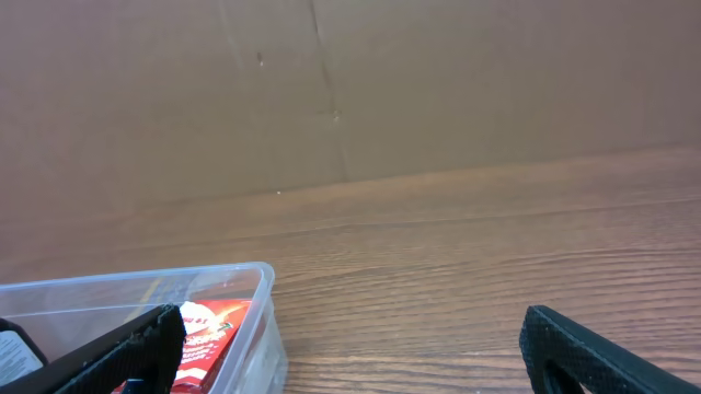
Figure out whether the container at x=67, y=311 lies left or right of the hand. left
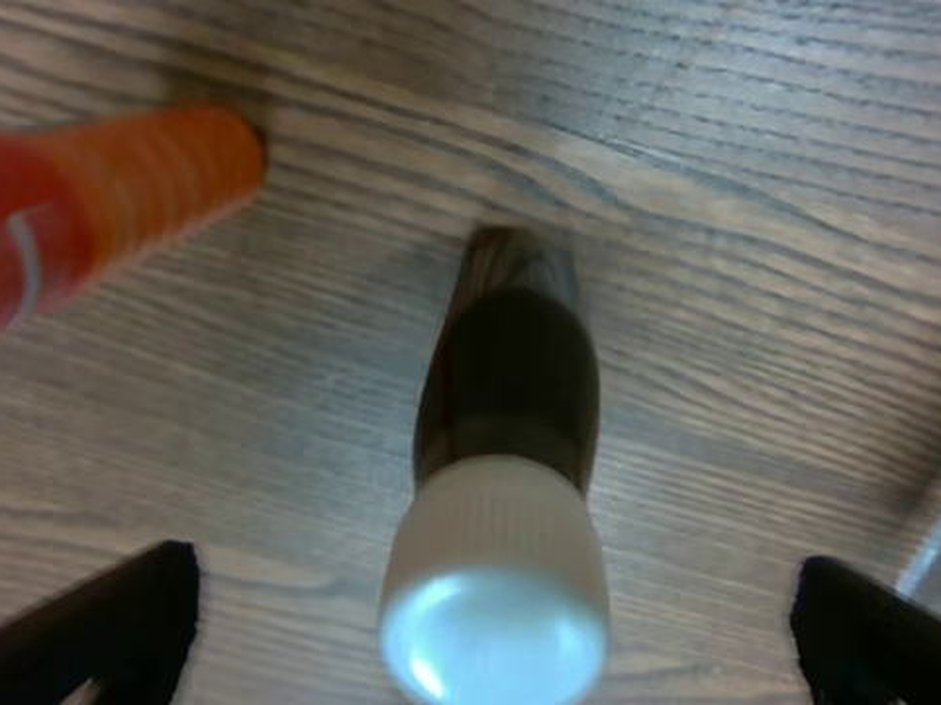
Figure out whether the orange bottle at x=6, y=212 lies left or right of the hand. left
